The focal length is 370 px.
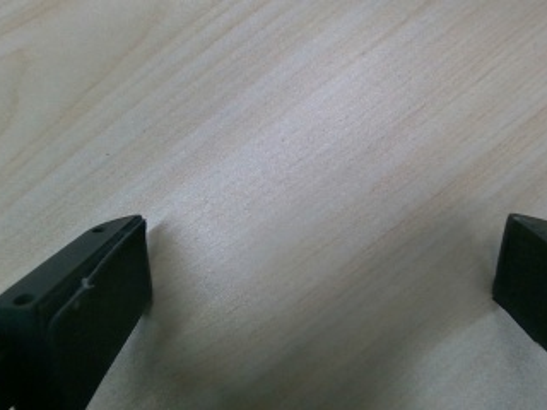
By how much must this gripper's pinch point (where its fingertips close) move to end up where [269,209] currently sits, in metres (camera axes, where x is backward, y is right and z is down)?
(0.012, -0.015, -0.005)

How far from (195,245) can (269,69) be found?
0.054 meters

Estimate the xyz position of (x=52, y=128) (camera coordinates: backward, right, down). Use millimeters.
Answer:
(-105, -62, -21)

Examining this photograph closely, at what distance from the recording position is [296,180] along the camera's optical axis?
10.2 centimetres

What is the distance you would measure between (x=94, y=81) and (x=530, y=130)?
12.6cm

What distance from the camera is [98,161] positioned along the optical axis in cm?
10.3

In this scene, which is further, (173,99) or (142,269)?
(173,99)

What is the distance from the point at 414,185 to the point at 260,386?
6.7 centimetres

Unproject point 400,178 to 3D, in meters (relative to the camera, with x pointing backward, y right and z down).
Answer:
(-0.101, 0.035, -0.007)

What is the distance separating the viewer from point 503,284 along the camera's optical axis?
0.284ft

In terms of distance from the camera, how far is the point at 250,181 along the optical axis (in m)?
0.102

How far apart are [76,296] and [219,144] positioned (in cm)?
5.6

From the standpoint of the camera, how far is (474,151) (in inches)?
4.04

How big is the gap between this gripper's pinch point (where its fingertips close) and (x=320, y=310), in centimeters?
2.6

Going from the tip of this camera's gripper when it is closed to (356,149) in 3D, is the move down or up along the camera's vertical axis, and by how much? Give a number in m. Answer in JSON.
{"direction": "up", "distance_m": 0.022}

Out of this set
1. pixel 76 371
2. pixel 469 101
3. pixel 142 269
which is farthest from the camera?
pixel 469 101

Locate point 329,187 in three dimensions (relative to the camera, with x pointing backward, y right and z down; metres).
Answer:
(-0.101, 0.015, -0.005)

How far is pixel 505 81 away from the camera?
0.347 ft

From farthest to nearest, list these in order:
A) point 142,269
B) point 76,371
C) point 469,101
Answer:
point 469,101 → point 142,269 → point 76,371

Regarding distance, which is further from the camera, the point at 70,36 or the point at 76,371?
the point at 70,36

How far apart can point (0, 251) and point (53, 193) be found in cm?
2.0

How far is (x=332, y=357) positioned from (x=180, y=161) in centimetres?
6.6

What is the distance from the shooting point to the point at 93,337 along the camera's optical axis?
0.066 meters

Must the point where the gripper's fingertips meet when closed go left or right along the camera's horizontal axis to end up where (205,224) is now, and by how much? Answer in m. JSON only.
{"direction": "left", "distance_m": 0.032}

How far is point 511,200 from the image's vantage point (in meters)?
0.100

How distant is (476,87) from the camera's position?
0.106m
